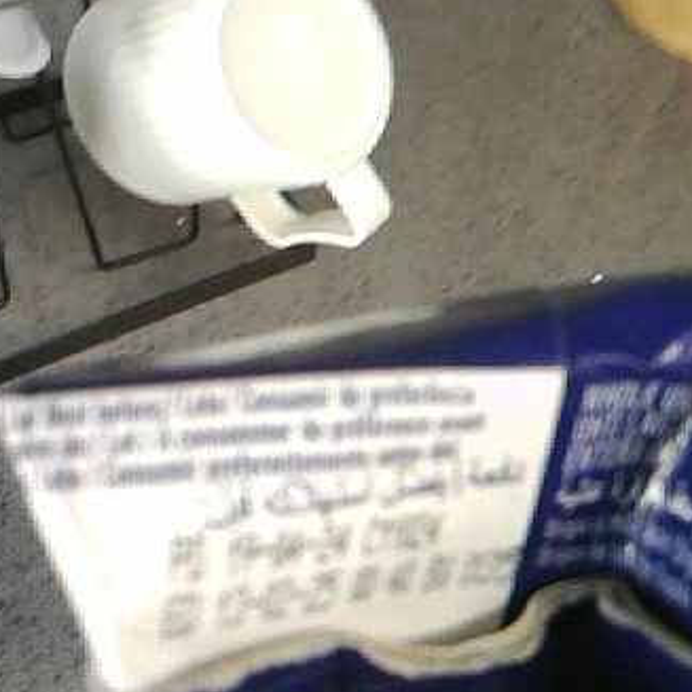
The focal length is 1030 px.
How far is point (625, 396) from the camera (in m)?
0.071
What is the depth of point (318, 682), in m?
0.073
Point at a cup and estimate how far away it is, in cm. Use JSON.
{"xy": [231, 75], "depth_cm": 33.2}
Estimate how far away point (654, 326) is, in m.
0.071
